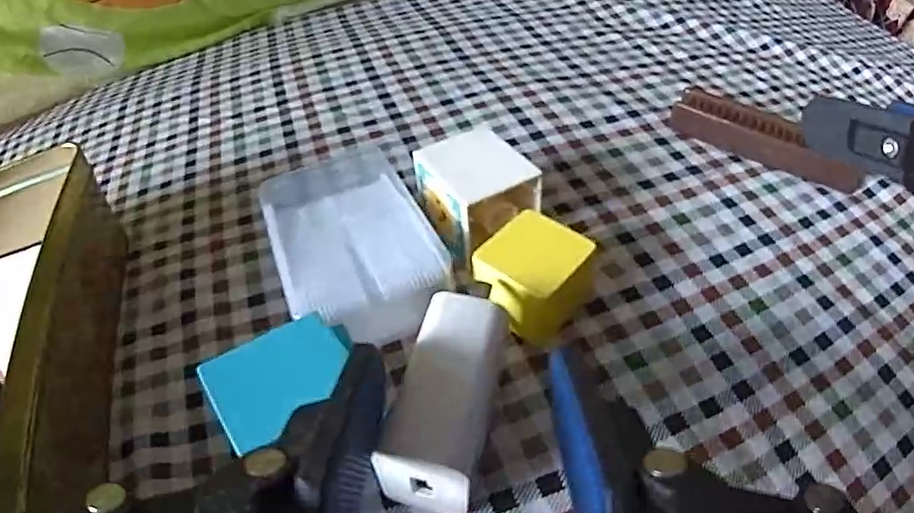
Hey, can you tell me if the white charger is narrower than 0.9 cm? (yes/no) no
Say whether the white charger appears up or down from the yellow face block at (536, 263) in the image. down
